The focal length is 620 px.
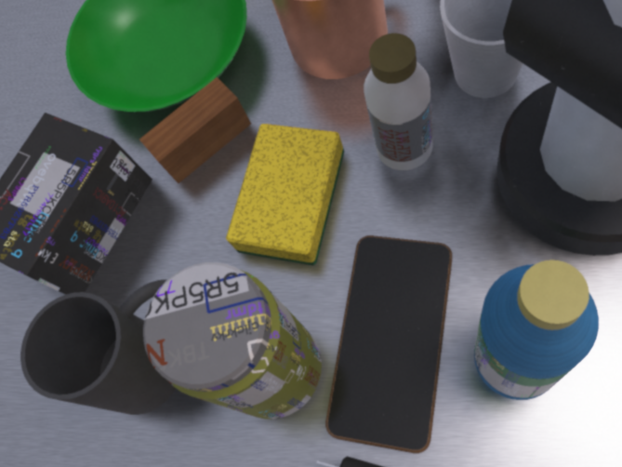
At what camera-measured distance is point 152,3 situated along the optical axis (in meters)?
0.606

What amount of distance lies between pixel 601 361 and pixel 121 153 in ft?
1.265

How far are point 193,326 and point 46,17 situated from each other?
46.3cm

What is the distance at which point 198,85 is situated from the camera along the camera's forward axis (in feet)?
1.842

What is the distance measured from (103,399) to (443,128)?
32.5 centimetres

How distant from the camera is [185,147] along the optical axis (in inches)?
20.12

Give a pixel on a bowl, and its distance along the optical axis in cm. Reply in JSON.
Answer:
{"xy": [152, 48], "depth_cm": 59.5}

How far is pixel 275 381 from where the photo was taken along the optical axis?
0.359m

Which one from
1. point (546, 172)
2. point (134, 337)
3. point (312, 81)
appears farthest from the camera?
point (312, 81)

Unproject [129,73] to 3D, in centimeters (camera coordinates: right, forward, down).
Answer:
(-17.0, 58.9, -14.9)

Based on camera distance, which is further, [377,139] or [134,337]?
[377,139]

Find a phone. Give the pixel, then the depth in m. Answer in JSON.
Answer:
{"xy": [390, 344], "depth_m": 0.443}

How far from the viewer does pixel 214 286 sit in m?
0.335

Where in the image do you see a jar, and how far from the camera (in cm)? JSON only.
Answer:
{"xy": [231, 342], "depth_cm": 32.1}

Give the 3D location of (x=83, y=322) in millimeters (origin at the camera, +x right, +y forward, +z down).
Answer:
(-161, 446, 63)

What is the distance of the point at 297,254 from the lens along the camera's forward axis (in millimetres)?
466

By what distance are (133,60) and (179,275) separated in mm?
328

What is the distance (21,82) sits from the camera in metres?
0.618

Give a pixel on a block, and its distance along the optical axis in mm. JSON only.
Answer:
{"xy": [196, 130], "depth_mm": 506}

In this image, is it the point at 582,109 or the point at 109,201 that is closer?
the point at 582,109

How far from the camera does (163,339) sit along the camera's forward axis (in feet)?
1.081
